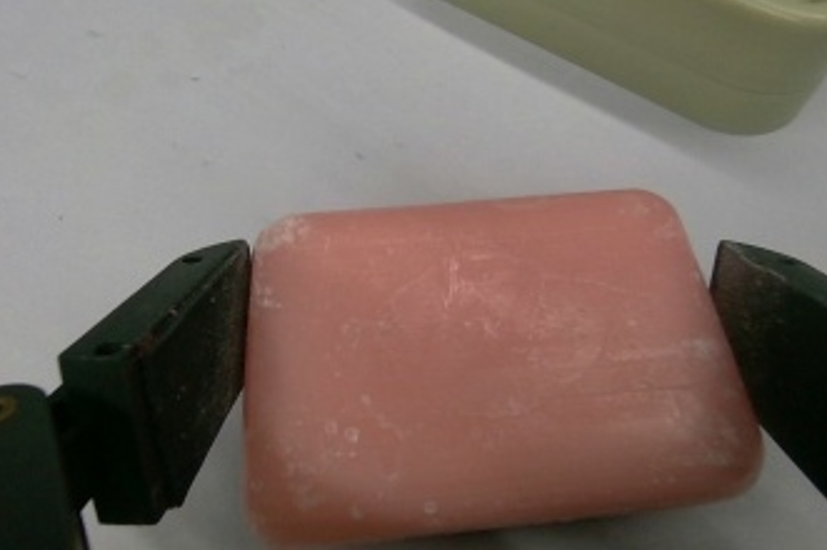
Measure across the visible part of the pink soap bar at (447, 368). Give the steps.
Actual size: about 6.7 cm
Opposite edges: (244, 384), (728, 347)
Size in the image = sqrt((728 - 244)^2 + (384 - 347)^2) = 485 px
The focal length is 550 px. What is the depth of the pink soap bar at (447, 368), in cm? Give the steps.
Depth = focal length * actual size / size in the image = 550 * 6.7 / 485 = 7.6 cm
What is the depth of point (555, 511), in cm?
6.7
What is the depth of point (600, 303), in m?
0.077
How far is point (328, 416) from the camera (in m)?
0.069
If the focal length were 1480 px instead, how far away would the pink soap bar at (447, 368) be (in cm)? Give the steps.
Depth = focal length * actual size / size in the image = 1480 * 6.7 / 485 = 20.4 cm
